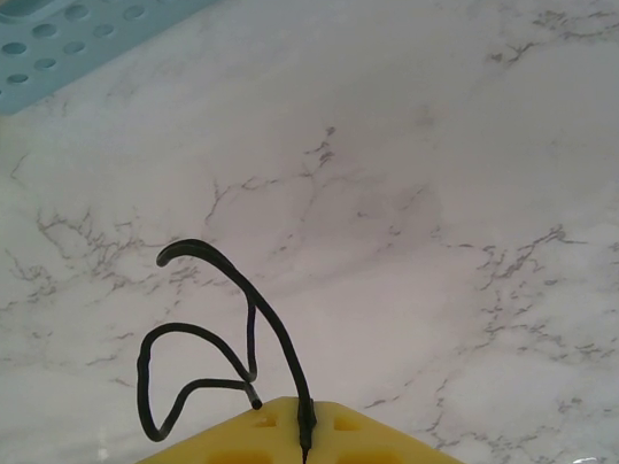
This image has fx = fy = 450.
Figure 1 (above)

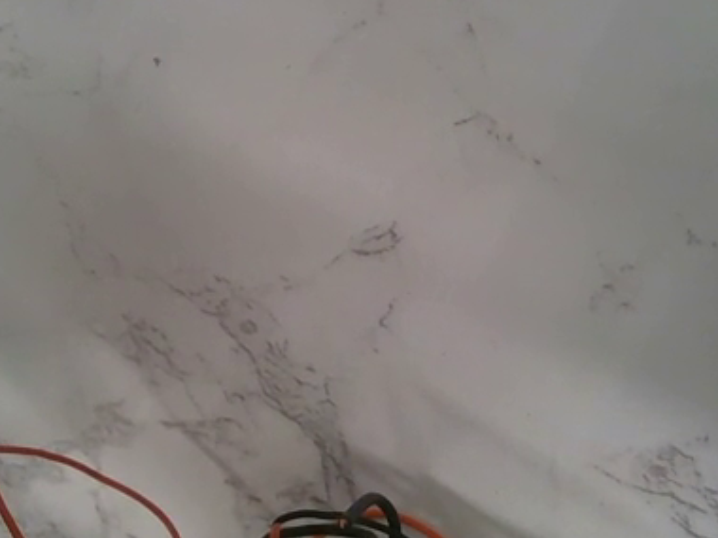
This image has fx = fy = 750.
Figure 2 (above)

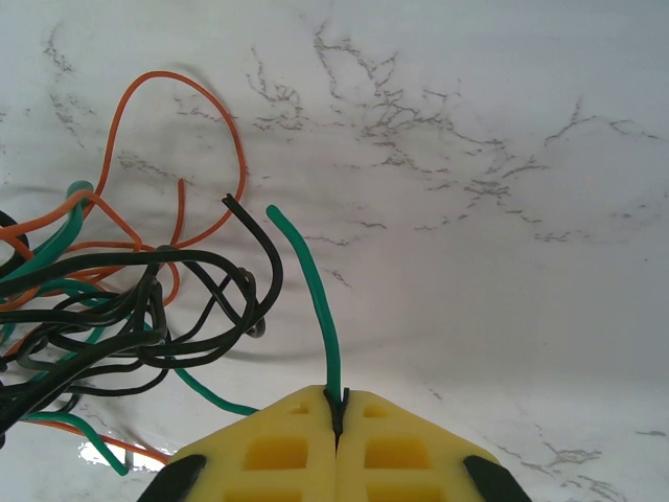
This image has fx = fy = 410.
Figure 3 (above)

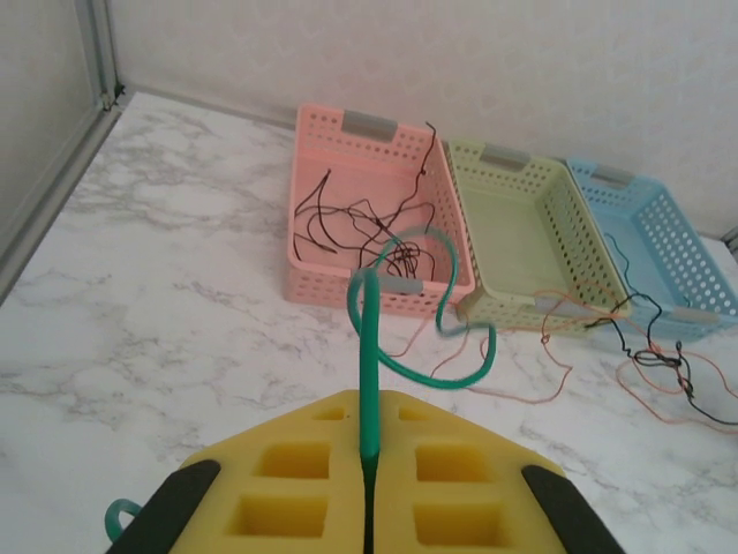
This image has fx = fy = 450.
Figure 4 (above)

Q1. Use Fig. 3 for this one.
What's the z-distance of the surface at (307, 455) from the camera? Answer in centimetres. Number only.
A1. 6.5

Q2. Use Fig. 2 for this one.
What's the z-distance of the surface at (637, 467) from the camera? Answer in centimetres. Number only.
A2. 16.0

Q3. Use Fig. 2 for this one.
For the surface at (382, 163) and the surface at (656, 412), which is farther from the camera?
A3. surface at (382, 163)

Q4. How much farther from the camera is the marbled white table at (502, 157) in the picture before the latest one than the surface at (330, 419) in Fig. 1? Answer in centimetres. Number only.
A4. 6.1

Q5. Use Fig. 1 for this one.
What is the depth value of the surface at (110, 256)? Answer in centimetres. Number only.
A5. 20.4

